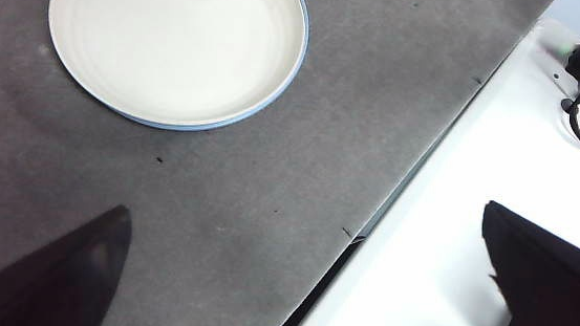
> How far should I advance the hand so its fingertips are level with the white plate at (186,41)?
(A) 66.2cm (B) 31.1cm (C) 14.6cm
B
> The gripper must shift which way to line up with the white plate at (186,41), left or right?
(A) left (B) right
A
